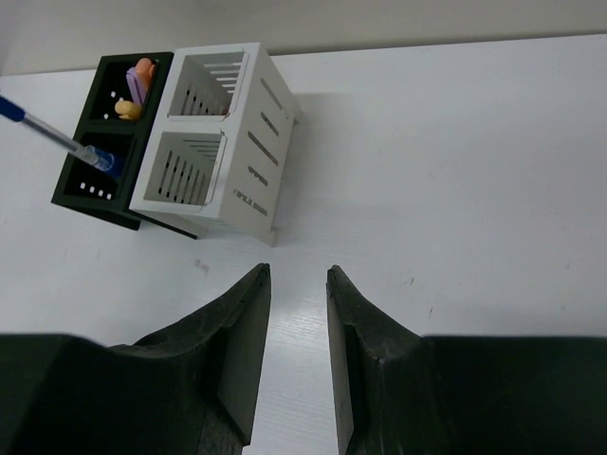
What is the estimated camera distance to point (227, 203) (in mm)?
349

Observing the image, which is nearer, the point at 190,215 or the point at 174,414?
the point at 174,414

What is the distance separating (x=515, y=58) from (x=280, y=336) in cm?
42.2

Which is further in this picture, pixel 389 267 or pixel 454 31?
pixel 454 31

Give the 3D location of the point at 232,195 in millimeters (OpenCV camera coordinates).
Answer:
(-76, -28, 357)

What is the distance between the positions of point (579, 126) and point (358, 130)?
9.38 inches

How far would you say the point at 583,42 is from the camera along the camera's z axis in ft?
1.342

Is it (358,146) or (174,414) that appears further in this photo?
(358,146)

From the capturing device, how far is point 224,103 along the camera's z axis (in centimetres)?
47.8

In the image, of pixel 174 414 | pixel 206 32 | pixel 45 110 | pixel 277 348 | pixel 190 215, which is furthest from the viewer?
pixel 45 110

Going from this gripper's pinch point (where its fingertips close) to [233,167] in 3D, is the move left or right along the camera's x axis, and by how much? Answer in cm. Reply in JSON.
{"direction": "left", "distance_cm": 6.8}

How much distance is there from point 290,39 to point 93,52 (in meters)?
0.341

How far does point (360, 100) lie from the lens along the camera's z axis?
1.554 feet

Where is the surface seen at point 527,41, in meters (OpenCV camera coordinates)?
(0.251, -0.214, 0.428)

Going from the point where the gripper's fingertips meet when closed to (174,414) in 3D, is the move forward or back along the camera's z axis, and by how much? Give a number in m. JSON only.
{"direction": "back", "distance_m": 0.093}

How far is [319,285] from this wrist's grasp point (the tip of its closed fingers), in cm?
28.2

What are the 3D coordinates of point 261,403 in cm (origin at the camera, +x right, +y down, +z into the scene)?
(-5.6, 19.8, 41.1)

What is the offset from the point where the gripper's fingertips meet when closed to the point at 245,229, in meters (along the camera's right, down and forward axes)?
(-0.063, -0.014, 0.239)

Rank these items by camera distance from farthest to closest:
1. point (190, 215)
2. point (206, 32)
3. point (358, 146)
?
point (206, 32)
point (358, 146)
point (190, 215)

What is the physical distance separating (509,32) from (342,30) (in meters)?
0.197

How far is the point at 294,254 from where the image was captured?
0.446 m

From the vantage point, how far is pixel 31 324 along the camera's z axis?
0.537 m

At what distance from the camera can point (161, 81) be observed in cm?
40.5

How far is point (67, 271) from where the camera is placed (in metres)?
0.544

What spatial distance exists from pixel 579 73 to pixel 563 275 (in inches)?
8.83

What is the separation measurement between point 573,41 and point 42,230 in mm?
769

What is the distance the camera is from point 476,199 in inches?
15.76
